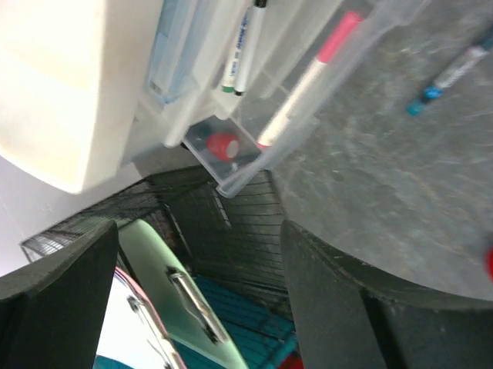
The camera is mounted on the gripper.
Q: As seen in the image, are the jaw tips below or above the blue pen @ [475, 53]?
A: below
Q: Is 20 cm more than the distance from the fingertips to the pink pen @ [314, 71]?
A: yes
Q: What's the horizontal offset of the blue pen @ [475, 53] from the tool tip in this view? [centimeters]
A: right by 18.2
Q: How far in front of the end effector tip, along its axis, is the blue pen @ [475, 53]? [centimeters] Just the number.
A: 12.4
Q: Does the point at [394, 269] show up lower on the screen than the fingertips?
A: yes
